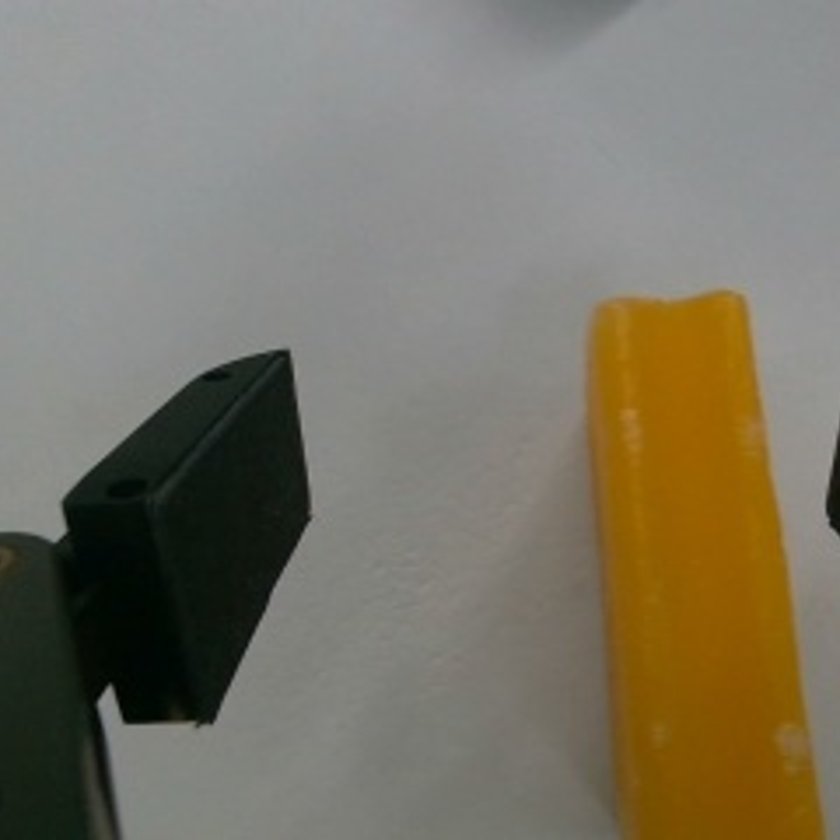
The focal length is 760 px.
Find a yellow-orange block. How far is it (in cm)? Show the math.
Location: (715, 778)
Endpoints: (608, 578), (786, 564)
Apparent span = √((786 - 608)² + (578 - 564)²) = 179 px
Real span ≈ 2.9 cm
Distance = focal length × real span / apparent span = 760 × 2.9 / 179 = 12.3 cm
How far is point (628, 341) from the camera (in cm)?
13.7
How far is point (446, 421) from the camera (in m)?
0.21
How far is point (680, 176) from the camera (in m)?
0.22
